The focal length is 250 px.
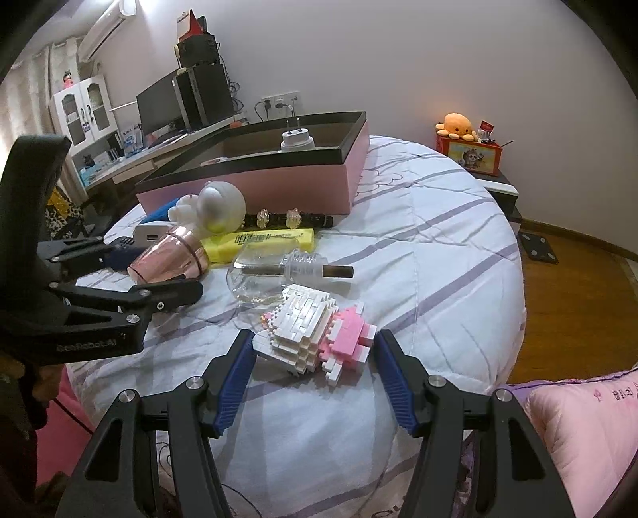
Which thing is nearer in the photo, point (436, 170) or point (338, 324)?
point (338, 324)

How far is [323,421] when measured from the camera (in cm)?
8.9

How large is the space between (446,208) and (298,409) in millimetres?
193

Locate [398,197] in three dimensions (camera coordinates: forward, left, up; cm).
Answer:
(21.3, -7.9, 7.1)

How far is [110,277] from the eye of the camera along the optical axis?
0.653ft

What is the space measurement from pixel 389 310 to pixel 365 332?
26 millimetres

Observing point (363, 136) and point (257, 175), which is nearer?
point (257, 175)

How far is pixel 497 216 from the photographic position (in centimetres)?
17.4

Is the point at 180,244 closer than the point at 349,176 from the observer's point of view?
Yes

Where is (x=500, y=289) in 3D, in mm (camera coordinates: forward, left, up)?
(121, -116, -10)

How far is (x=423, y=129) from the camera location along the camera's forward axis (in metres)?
1.039

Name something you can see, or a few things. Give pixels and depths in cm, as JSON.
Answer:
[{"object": "white-and-pink brick model", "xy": [315, 331], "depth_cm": 10.5}]

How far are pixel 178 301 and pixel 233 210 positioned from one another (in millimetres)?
84

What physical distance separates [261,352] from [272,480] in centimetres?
5.9

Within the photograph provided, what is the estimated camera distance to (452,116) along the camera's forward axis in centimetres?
81.1

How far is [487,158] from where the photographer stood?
84.8 cm

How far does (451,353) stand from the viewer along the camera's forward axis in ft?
0.329

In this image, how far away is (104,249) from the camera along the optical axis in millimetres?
141
